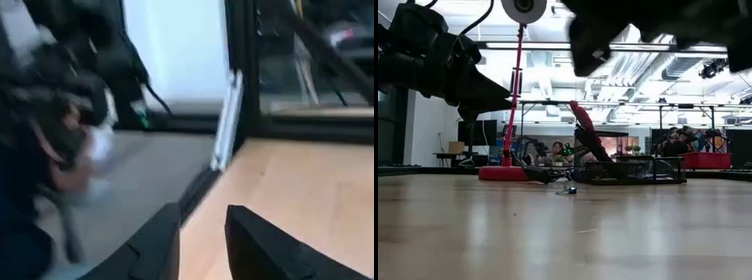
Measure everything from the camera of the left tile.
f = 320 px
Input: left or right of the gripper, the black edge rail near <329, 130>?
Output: right
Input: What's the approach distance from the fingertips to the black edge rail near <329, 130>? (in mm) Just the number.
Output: 357
